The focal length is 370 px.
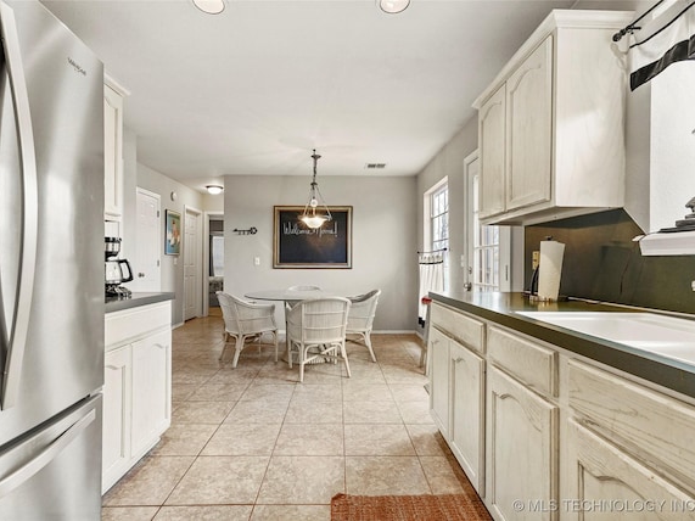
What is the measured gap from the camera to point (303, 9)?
1.92m

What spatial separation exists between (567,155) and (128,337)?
6.97 ft

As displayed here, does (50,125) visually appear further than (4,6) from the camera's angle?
Yes

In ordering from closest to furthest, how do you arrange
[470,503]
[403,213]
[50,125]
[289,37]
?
[50,125] → [470,503] → [289,37] → [403,213]

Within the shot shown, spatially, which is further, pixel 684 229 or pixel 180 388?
pixel 180 388

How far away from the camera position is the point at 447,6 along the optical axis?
1905mm

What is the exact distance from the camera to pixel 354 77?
2.63 metres

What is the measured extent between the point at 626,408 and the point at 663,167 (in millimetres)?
1120

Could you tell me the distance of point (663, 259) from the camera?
1438 mm

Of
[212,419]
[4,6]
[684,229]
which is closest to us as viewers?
[4,6]

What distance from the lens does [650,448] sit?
0.73m

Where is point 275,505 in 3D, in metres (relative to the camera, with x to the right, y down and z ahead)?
(-0.32, 1.09, 1.67)

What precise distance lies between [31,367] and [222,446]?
151 cm

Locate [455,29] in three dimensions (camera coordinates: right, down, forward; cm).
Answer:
(60, -129, 210)

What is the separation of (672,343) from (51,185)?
1.84m

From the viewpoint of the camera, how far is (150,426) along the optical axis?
6.65 feet

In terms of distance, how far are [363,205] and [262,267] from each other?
5.89ft

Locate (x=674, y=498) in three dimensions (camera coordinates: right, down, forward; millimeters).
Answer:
(580, 422, 668)

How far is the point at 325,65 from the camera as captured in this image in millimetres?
2466

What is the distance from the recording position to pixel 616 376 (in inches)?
33.1

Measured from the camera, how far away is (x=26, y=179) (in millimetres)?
859

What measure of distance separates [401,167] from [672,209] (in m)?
3.90

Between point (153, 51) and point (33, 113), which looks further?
point (153, 51)
